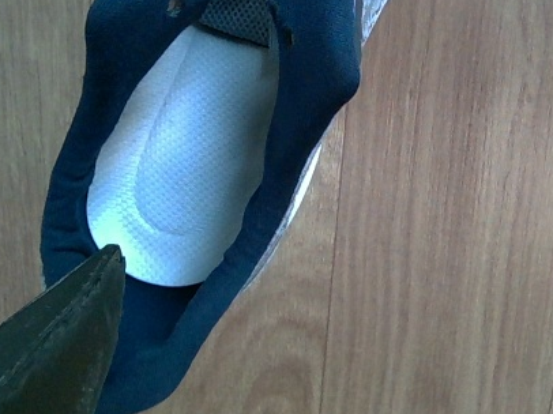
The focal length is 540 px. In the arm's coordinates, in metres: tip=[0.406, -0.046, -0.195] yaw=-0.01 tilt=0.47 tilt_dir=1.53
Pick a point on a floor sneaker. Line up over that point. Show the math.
Floor sneaker: at (185, 184)
Where the gripper would land: (317, 179)
Gap right in the picture ≈ -0.044 m
Gap up in the picture ≈ 0.005 m
Picture right, in the arm's axes = (cos(yaw), sin(yaw)) = (cos(-0.01), sin(-0.01)) = (1.000, -0.010)
Picture up, in the arm's axes = (-sin(yaw), cos(yaw)) = (0.010, 1.000)
Move = gap right × picture right + gap up × picture up = -0.044 × (1.000, -0.010) + 0.005 × (0.010, 1.000) = (-0.044, 0.005) m
New position = tip + move = (0.406, -0.046) + (-0.044, 0.005) = (0.362, -0.041) m
Distance to move = √((-0.044)² + 0.005²) = 0.044 m
Lined up before moving (within 0.02 m)? 0.044 ≥ 0.02, so no
